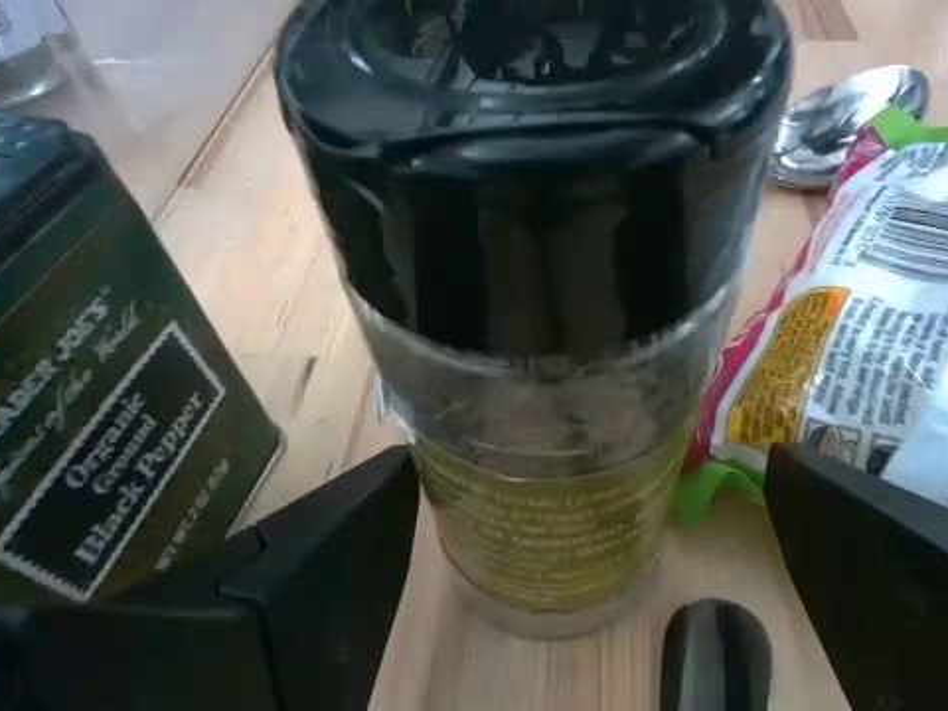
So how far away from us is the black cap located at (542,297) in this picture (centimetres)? 5.4 centimetres
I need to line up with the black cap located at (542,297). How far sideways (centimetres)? left: 1.0 centimetres
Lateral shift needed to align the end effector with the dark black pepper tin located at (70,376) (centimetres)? left: 7.8 centimetres
